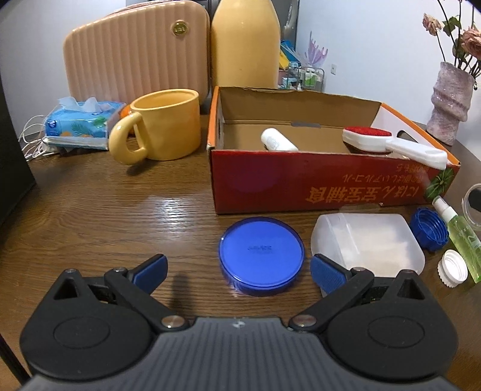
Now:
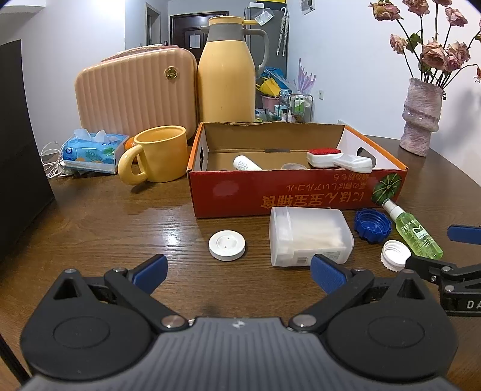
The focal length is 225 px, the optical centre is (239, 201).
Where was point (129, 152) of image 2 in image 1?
[124, 121]
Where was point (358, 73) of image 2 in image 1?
[376, 50]
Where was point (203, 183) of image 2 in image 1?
[230, 165]
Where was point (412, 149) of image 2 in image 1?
[440, 137]
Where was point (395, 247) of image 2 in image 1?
[452, 258]
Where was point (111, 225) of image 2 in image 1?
[100, 222]
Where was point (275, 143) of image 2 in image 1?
[304, 116]
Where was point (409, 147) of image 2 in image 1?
[437, 134]
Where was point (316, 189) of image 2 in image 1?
[375, 181]
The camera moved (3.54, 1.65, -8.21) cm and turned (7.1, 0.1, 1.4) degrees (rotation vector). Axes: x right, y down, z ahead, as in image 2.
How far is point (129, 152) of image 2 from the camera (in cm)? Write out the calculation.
In image 1: (124, 121)
Lens distortion: too large to triangulate
Estimated depth ≈ 32.1 cm
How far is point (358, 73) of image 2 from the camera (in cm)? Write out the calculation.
In image 1: (376, 50)
Lens distortion: too large to triangulate
Estimated depth ≈ 111.4 cm
